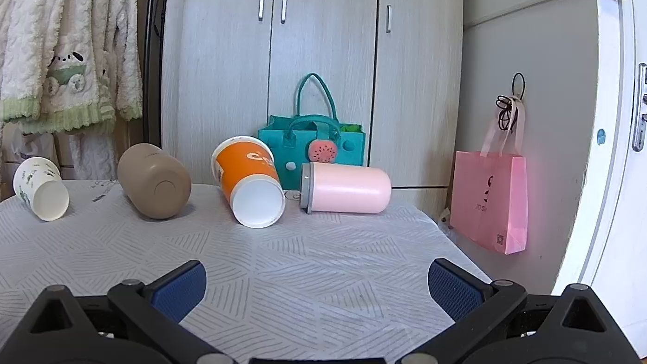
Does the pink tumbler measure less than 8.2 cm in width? Yes
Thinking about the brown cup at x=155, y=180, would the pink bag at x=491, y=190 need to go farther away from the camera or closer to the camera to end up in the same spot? Closer
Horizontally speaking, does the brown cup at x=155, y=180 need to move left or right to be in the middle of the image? Right
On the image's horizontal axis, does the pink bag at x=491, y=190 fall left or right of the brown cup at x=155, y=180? Right
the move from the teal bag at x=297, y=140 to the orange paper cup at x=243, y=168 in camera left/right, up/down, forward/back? Left: 3.6 cm, then down: 10.1 cm, then back: 53.7 cm
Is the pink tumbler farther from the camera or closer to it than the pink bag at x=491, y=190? Closer
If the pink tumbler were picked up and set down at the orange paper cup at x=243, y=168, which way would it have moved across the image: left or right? Left
